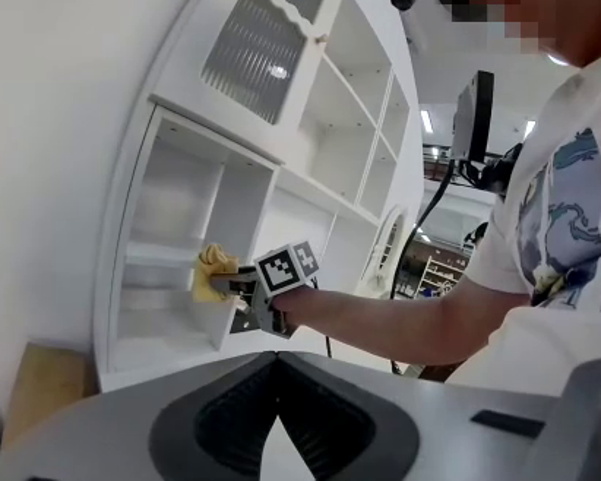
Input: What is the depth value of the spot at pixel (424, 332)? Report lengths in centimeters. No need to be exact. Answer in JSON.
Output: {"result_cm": 27}
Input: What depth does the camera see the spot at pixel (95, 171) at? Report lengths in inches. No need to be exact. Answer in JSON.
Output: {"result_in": 14}
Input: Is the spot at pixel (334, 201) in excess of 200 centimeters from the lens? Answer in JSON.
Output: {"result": false}
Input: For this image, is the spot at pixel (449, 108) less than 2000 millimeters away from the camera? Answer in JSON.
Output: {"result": false}
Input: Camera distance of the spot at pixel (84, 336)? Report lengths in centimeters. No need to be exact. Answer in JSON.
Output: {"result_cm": 40}
